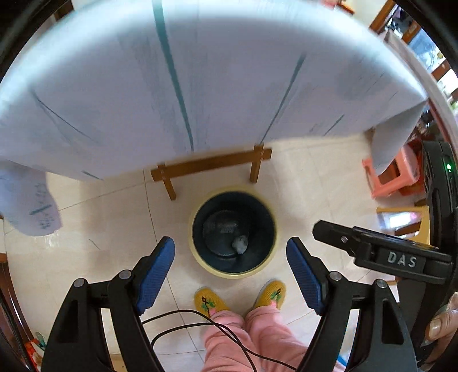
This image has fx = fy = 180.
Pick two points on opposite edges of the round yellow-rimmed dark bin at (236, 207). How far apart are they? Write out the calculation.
Actual span ≈ 24.0 cm
Edge pixels: (232, 186), (232, 278)
Span in pixels = 278 − 186 = 92 px
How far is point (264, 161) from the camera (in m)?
0.766
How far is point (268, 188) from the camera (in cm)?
73.9
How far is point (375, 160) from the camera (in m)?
0.288
